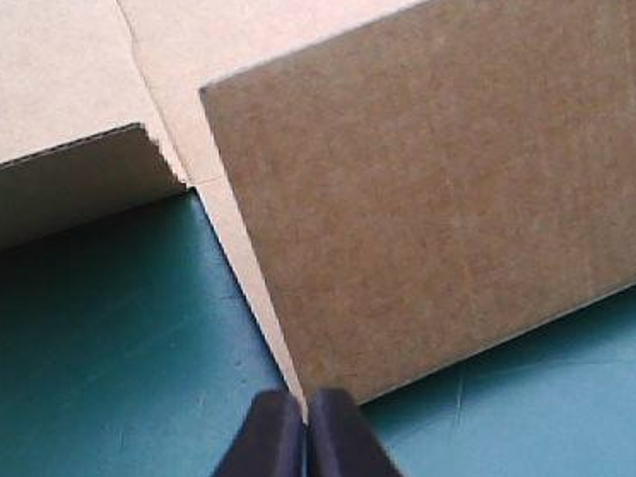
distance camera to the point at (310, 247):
0.211 metres
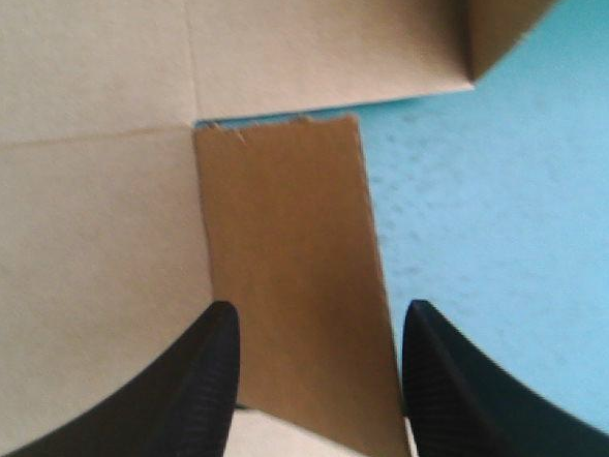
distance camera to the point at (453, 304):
0.215 metres
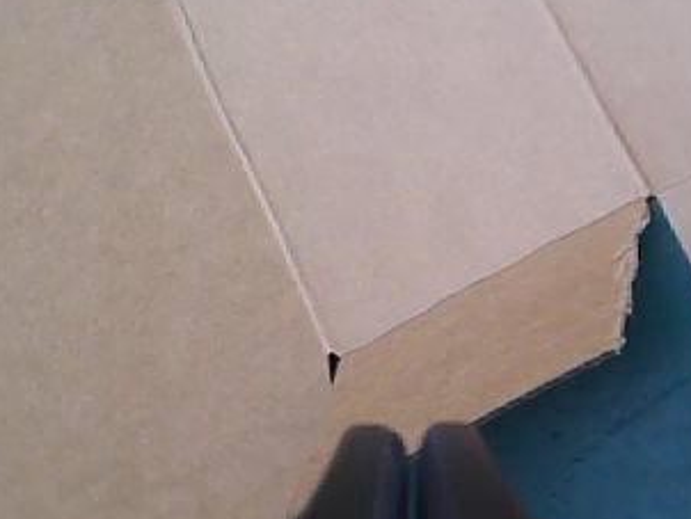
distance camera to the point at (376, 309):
0.322 metres
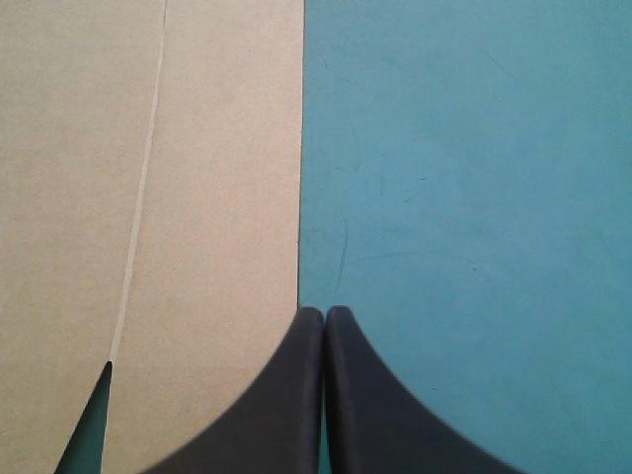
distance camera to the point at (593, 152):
0.317 metres
